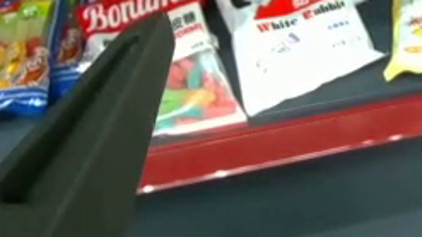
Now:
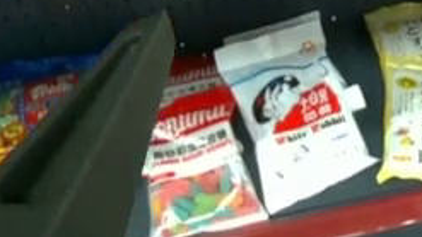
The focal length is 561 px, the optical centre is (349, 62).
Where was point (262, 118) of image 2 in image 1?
[241, 2]
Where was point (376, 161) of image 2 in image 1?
[383, 55]
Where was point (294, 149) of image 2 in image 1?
[281, 37]
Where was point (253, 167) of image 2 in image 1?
[229, 62]
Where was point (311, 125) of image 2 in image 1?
[302, 11]
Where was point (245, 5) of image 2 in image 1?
out of view
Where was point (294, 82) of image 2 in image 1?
out of view
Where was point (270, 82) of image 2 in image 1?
out of view
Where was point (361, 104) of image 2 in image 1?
out of view
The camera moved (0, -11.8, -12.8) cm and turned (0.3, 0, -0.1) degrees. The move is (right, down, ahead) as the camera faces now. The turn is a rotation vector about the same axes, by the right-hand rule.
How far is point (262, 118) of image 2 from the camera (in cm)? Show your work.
Match in image 1: (241, 2)
Lens distortion: small
Without the rotation = (241, 2) rotated by (-0.3, 0, 0.1) degrees = (241, 5)
Parallax in y = 5 − 118 = -113 px
Pixels from centre = 5 − 62 = -57 px
Depth = (focal length × move down − pixels from centre × move ahead) / parallax = (561 × (-11.8) − (-57) × (-12.8)) / (-113) = (-6619.8 − 729.6) / (-113) = -7349.4 / (-113) = 65.0 cm
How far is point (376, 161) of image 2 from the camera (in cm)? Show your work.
Match in image 1: (383, 55)
Lens distortion: small
Without the rotation = (383, 55) rotated by (-0.3, 0, 0.1) degrees = (383, 58)
Parallax in y = 58 − 161 = -103 px
Pixels from centre = 58 − 62 = -4 px
Depth = (focal length × move down − pixels from centre × move ahead) / parallax = (561 × (-11.8) − (-4) × (-12.8)) / (-103) = (-6619.8 − 51.2) / (-103) = -6671 / (-103) = 64.8 cm
